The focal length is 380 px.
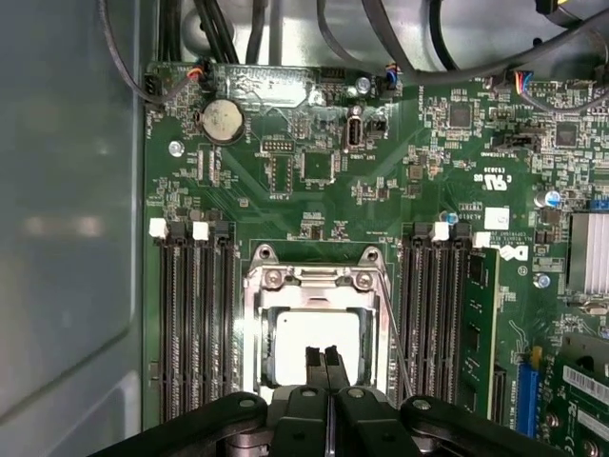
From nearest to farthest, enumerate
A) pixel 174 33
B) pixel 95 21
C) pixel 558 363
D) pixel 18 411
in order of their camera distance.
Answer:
1. pixel 18 411
2. pixel 95 21
3. pixel 558 363
4. pixel 174 33

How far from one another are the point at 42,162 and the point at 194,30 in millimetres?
127

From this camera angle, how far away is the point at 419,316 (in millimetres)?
199

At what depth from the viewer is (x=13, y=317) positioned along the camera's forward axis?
10.7 centimetres

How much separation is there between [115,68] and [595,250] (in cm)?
25.0

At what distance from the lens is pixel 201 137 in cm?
19.4

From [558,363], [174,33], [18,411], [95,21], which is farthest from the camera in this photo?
[174,33]

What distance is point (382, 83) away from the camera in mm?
185

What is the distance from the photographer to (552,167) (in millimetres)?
201

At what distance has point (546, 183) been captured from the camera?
0.661 feet

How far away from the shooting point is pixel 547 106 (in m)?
0.200

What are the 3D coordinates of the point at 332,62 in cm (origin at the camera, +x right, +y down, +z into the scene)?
(1.7, -9.6, 20.7)

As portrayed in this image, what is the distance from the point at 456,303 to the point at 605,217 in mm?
88

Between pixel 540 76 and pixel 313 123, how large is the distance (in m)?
0.134

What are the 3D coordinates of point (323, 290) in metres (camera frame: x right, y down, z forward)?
(0.010, 0.028, 0.192)

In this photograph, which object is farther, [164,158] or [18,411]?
[164,158]

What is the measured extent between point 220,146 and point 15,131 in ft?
0.322

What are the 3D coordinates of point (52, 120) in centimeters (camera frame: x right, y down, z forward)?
(-8.2, -3.8, 12.3)

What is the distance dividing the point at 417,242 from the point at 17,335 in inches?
6.44

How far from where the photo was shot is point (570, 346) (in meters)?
0.178

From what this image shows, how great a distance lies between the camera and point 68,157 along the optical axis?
13.2 cm

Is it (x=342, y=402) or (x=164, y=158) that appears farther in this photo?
(x=164, y=158)

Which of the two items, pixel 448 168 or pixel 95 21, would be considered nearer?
pixel 95 21
